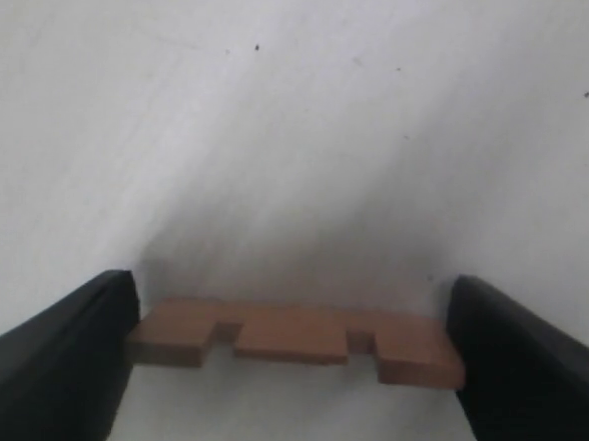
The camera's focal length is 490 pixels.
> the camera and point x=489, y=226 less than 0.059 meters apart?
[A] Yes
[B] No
[B] No
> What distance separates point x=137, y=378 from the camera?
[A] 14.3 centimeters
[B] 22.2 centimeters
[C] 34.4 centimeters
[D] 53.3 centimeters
[A] 14.3 centimeters
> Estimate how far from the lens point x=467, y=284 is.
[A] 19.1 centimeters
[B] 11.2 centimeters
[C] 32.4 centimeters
[B] 11.2 centimeters
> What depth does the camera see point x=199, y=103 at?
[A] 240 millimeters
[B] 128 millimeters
[B] 128 millimeters
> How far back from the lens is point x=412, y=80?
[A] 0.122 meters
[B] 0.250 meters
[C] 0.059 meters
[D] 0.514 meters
[A] 0.122 meters
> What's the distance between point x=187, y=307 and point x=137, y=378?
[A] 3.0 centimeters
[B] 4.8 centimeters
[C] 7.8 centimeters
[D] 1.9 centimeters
[A] 3.0 centimeters
